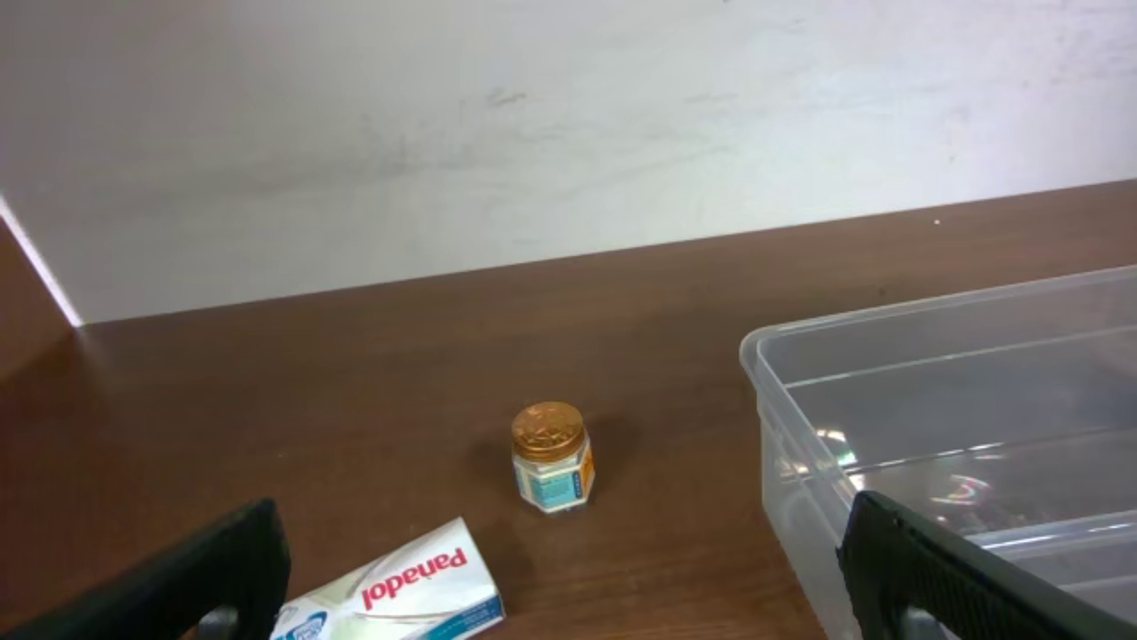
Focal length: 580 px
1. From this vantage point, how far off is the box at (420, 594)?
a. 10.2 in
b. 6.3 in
a. 10.2 in
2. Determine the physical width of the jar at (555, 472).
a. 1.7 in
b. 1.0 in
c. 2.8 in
a. 1.7 in
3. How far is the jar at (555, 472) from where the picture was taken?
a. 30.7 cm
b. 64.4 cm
a. 30.7 cm
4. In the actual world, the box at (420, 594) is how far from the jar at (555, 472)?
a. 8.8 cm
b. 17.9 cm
a. 8.8 cm
